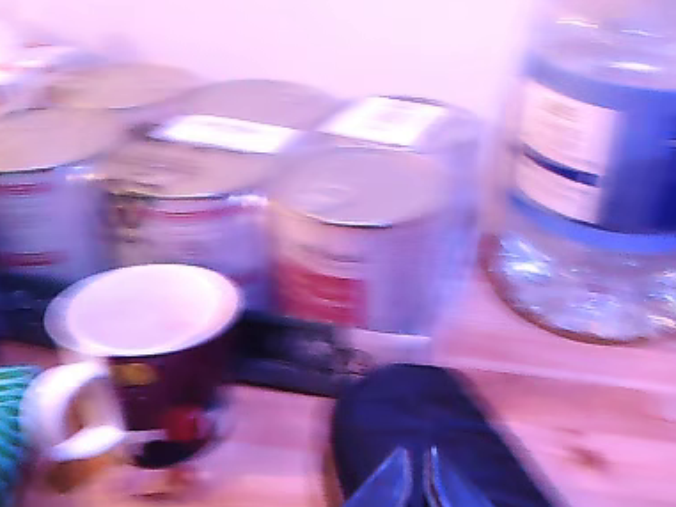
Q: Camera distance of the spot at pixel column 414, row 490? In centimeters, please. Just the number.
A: 11.3
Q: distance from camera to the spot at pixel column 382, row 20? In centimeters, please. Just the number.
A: 56.6
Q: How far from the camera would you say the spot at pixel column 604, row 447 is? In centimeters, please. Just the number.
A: 43.3
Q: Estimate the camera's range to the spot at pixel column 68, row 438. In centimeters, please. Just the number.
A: 38.7
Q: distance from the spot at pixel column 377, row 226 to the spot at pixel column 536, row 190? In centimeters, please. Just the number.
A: 13.3
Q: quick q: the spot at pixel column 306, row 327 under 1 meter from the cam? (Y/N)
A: Y.
